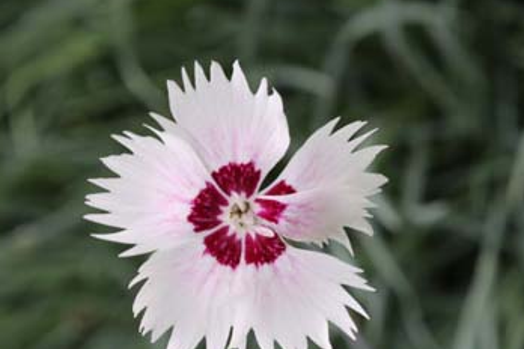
Work out how far the flower center detail is from the camera's viewpoint. No need to be exact. 17 cm
